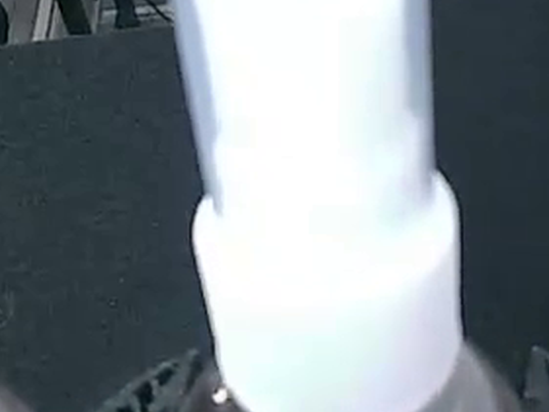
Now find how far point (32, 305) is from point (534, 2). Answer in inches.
approx. 7.8 inches
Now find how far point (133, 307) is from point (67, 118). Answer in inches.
approx. 3.1 inches
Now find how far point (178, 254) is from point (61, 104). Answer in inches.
approx. 2.9 inches
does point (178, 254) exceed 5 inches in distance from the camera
yes
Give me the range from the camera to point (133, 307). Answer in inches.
approx. 9.6 inches
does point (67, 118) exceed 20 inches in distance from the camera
no
